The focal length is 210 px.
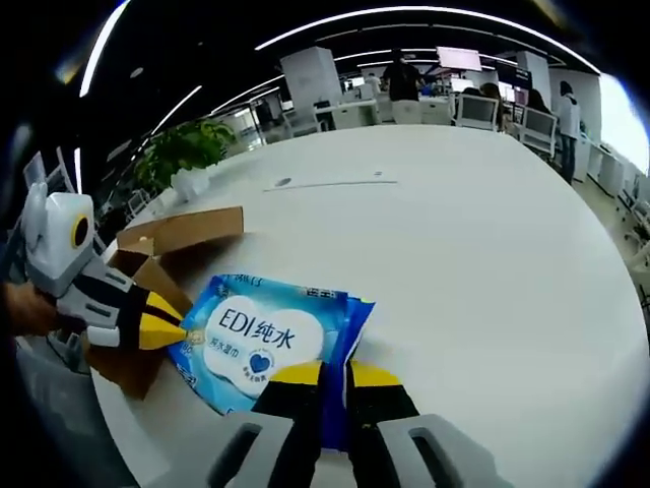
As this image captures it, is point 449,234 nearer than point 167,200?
Yes

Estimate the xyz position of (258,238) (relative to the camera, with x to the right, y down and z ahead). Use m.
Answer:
(-0.112, -0.034, 0.305)

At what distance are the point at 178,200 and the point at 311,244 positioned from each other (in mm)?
863

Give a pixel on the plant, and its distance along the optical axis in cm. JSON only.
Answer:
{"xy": [183, 147], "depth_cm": 49.6}

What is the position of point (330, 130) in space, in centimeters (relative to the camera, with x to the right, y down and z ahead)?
(-5.7, -202.8, 289.9)

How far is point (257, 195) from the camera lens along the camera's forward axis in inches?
17.34

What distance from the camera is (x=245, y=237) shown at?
0.319 metres

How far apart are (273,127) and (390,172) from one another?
18.080 ft

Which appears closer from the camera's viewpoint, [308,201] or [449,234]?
[449,234]

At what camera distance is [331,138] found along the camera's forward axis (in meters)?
0.724

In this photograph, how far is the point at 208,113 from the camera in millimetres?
4368

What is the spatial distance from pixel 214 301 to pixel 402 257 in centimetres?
18.8

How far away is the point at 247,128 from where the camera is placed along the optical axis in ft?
16.183

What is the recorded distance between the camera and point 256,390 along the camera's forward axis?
0.113 meters

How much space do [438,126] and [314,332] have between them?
2.855ft

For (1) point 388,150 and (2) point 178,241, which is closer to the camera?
(2) point 178,241

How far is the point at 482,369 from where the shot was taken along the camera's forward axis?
0.374ft

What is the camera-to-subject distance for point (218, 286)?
188mm
